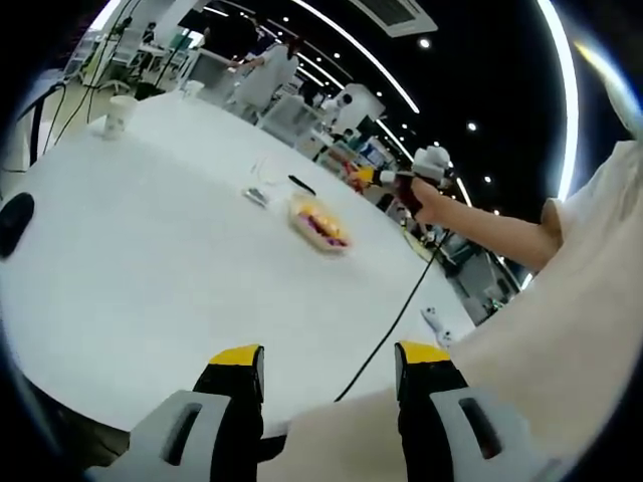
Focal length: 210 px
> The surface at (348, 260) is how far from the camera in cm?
58.1 cm
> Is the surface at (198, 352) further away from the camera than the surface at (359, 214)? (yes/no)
no
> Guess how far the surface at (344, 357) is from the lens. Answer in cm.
31.7 cm
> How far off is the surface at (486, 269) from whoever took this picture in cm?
447.6 cm
